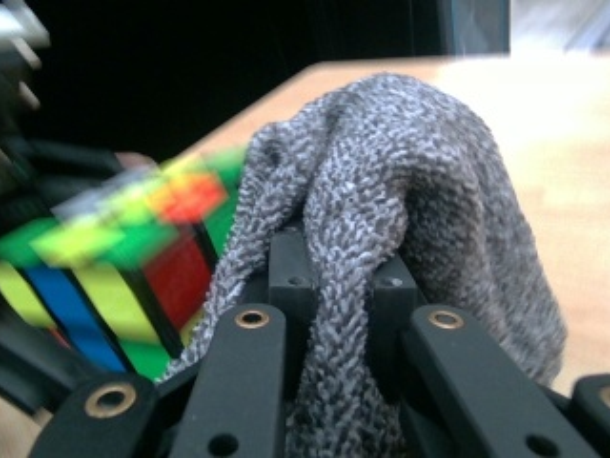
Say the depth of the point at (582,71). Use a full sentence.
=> The camera sees the point at (582,71) at a depth of 0.414 metres.
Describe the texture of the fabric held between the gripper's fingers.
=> Fuzzy, looped and speckled
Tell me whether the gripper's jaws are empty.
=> No, they're holding something.
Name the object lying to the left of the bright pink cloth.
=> The cloth is grey, not pink; a multicoloured puzzle cube is to its left.
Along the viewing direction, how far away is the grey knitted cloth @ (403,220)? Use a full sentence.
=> From where the picture was taken, the grey knitted cloth @ (403,220) is about 0.086 metres away.
